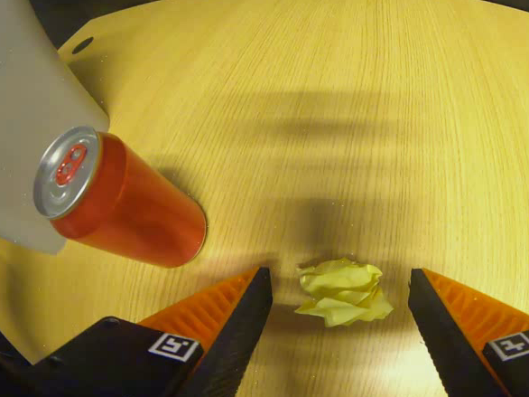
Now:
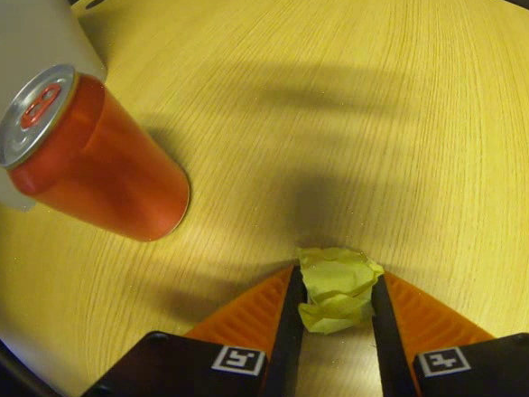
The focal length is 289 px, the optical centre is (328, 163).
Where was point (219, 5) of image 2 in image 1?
[203, 42]
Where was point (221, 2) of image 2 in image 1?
[204, 38]
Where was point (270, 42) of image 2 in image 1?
[255, 75]
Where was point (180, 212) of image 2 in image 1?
[201, 239]
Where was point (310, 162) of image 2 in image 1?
[307, 180]
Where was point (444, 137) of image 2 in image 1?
[423, 143]
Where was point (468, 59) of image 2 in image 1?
[438, 65]
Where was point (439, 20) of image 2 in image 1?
[408, 30]
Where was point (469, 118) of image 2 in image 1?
[444, 121]
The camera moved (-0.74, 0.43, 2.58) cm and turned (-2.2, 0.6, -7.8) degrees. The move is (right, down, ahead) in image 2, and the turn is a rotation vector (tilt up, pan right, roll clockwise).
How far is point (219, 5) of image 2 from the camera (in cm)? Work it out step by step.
In image 1: (203, 42)
Lens distortion: too large to triangulate
Estimated depth ≈ 26.4 cm
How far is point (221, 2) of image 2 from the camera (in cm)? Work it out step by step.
In image 1: (204, 38)
Lens distortion: too large to triangulate
Estimated depth ≈ 26.8 cm
